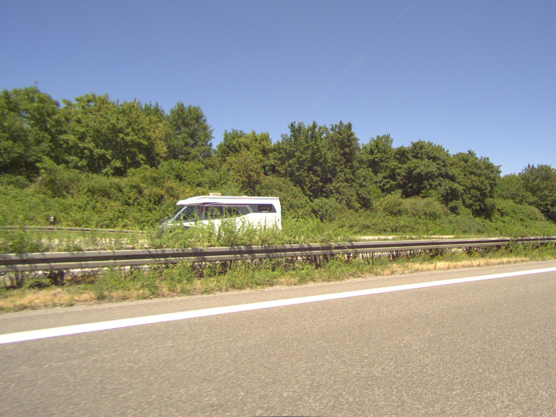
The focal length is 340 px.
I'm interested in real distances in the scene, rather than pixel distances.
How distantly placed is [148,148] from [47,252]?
30.2 meters

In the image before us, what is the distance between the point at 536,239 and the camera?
14613 millimetres

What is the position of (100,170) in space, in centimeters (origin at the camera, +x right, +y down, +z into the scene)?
(-1651, -343, 3249)

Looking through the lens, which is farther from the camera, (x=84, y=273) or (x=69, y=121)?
(x=69, y=121)

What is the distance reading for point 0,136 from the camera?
27.7m

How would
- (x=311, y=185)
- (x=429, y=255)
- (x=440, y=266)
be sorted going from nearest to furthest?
(x=440, y=266) → (x=429, y=255) → (x=311, y=185)

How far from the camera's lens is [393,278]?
788 cm

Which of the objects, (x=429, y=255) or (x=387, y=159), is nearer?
(x=429, y=255)

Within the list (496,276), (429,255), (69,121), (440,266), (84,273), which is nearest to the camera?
(84,273)

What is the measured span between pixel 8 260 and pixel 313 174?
3390 cm

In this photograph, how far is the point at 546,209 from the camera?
61.7m

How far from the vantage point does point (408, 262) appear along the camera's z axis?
1003 cm

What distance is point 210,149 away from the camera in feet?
128

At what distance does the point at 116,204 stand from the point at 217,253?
23162 millimetres

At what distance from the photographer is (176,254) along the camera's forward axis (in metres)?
7.32

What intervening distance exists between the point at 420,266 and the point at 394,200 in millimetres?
34710

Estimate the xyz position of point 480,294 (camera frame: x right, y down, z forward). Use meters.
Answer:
(3.82, 1.55, 6.30)

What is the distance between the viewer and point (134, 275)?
6388 mm

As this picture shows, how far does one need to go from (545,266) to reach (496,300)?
6116 mm

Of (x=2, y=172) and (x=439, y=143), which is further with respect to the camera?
(x=439, y=143)

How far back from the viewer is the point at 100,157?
32627 mm

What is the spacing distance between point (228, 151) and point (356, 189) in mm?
19759

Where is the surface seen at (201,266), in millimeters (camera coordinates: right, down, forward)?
(-1707, 1249, 7718)
